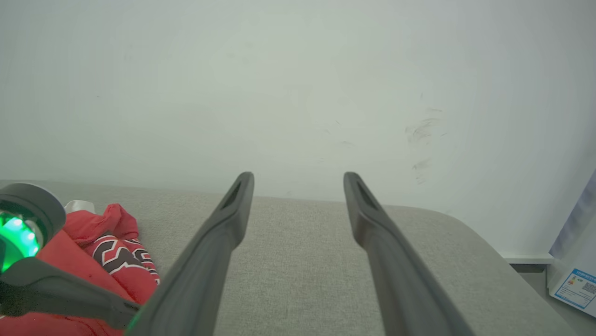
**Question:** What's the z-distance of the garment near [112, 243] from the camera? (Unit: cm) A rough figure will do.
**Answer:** 24 centimetres.

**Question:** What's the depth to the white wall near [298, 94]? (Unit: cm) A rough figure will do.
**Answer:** 56 centimetres.

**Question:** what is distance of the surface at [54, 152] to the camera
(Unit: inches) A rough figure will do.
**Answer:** 25 inches.

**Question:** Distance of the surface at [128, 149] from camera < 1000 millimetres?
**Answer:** Yes.

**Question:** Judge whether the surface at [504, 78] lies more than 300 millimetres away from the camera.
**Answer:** Yes.

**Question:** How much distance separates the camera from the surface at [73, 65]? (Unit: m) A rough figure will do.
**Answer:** 0.55 metres.

